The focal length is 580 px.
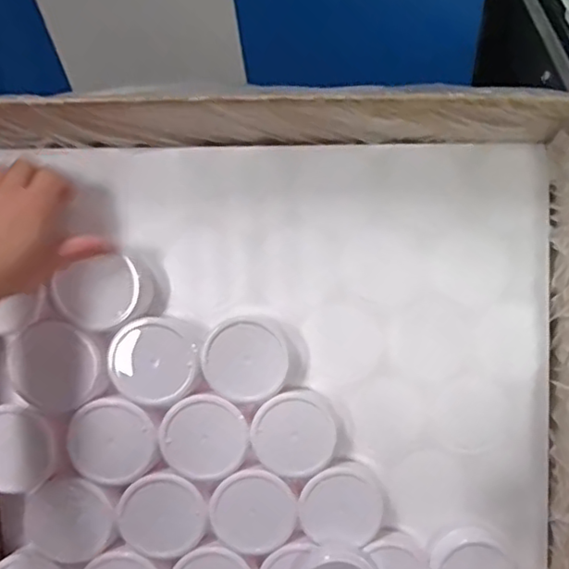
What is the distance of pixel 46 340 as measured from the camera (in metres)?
0.540

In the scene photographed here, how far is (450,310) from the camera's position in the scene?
0.521 meters

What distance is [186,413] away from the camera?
0.519m

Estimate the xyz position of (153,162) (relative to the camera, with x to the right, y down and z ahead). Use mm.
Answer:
(-109, -102, 560)

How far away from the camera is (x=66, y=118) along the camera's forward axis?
1.667 ft

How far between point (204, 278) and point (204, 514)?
0.213m

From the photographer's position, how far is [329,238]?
54.2cm

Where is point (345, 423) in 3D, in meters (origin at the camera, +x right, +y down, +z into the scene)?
(0.057, 0.129, 0.529)

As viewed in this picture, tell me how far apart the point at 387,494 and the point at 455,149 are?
322 millimetres

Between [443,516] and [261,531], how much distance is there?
0.172 metres

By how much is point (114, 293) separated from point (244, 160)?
0.532 feet

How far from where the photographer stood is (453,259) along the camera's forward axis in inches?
20.69

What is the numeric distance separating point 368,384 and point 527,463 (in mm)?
167

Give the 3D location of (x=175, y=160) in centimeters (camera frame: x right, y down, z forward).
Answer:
(-9.0, -10.4, 55.8)

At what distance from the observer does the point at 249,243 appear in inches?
21.81

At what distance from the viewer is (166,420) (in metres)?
0.520

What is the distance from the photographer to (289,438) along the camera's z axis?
50.8cm

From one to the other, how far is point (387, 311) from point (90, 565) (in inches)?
13.63
